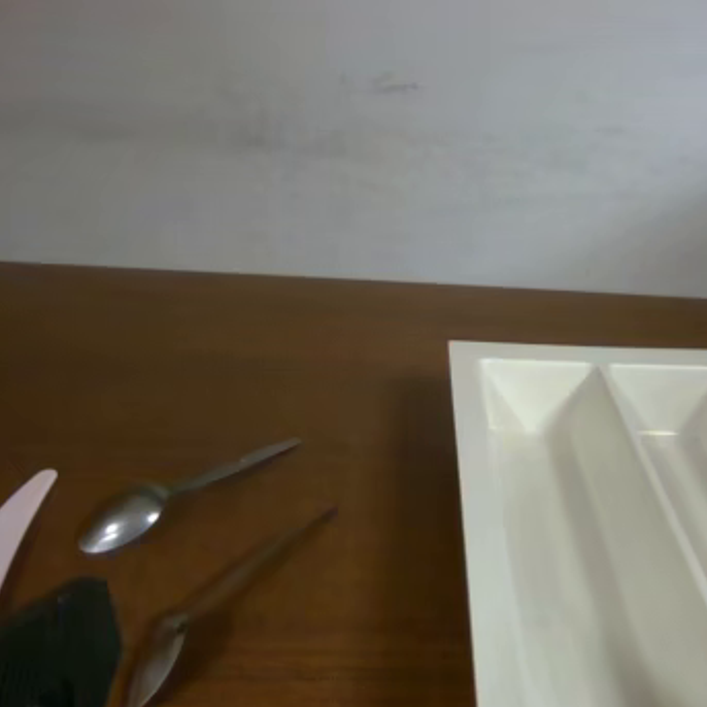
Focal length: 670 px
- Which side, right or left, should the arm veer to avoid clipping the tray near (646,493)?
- Left
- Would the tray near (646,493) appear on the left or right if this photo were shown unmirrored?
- Right
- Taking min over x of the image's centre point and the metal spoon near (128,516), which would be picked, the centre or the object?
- The object
